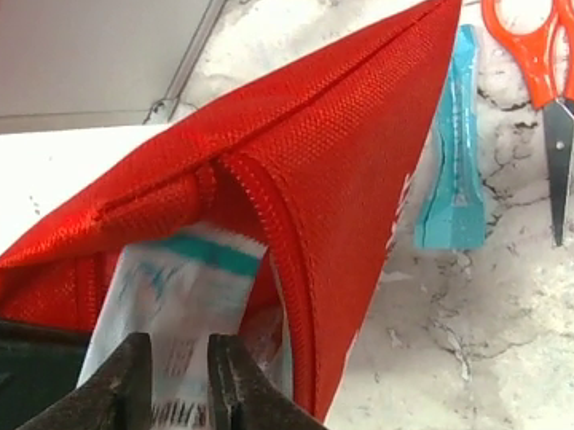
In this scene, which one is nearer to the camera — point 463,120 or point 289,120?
point 289,120

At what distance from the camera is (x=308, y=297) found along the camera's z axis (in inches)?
5.17

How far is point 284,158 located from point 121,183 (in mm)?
32

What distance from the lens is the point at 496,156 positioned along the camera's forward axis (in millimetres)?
224

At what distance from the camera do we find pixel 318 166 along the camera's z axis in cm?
13.1

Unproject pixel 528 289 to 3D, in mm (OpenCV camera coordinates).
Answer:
(82, 26, 224)

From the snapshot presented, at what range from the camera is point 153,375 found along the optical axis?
143mm

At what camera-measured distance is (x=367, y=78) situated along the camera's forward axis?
149 mm

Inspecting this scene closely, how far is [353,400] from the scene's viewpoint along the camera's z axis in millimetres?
271

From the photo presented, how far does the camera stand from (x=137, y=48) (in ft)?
0.839

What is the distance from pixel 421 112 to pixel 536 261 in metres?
0.084

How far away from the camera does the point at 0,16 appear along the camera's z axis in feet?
0.643

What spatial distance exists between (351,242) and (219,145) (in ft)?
0.156

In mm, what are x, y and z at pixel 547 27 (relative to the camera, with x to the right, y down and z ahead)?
(79, -57, 208)

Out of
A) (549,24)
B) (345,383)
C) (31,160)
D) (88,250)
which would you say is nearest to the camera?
(88,250)

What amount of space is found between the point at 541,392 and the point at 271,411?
164 mm

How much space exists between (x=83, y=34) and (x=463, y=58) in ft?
0.437

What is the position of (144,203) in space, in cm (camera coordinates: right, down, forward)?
(-2.5, -0.2, 10.8)

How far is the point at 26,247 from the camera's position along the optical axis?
0.119 metres

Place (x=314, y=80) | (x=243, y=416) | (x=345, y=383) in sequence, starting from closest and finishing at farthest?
(x=243, y=416) < (x=314, y=80) < (x=345, y=383)

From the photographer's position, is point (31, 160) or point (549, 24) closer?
point (549, 24)

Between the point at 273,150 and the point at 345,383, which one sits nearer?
the point at 273,150

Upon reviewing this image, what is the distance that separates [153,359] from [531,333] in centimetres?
14.2
